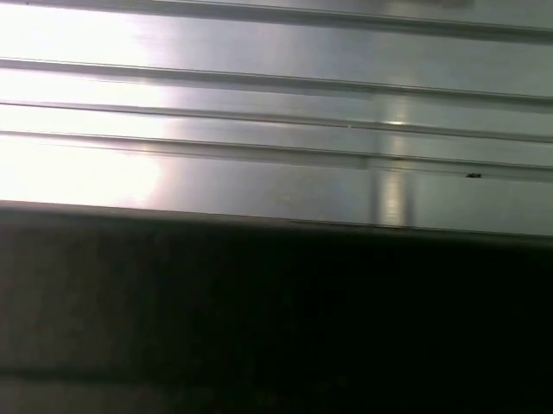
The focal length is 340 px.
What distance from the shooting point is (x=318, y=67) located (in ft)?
0.637

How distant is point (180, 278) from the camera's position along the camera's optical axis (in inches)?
6.30

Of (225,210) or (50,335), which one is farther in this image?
(225,210)

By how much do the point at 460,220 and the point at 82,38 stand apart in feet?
0.788

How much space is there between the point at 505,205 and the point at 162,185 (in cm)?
20.2

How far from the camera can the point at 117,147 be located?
198 mm

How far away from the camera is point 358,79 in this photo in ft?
0.639

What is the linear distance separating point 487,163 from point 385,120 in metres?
0.066

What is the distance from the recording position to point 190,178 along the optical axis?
7.80 inches

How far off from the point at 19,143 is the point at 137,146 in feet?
0.222

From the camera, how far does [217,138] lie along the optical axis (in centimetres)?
19.7

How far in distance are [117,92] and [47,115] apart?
4.3 cm

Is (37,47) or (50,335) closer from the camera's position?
(50,335)

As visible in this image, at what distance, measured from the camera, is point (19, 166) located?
195 mm

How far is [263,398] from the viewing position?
0.157 metres

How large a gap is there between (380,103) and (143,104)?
0.137 meters

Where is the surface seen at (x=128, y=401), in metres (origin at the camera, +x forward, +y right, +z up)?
(0.158, -0.068, -0.089)

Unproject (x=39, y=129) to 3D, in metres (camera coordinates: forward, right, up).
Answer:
(0.195, -0.135, 0.047)

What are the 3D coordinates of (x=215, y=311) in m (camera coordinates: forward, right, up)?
(0.159, -0.027, -0.047)

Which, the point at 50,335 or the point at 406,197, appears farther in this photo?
the point at 406,197

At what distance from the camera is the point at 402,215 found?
197 millimetres
